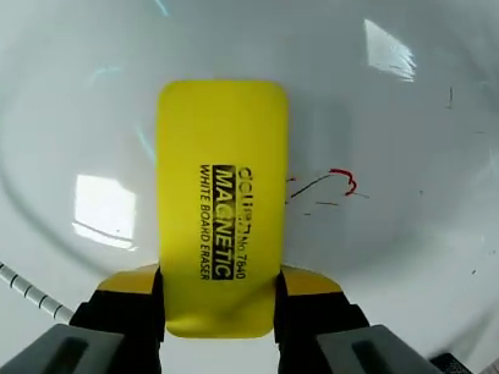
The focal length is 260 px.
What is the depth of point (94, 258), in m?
0.122
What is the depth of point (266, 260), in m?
0.086
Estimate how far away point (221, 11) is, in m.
0.123
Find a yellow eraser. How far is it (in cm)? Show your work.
Location: (221, 130)
Endpoints: (158, 209), (283, 209)
Span in pixels = 283 - 158 = 125 px
Actual span: about 4.3 cm
Depth = focal length * actual span / span in pixels = 260 * 4.3 / 125 = 8.9 cm
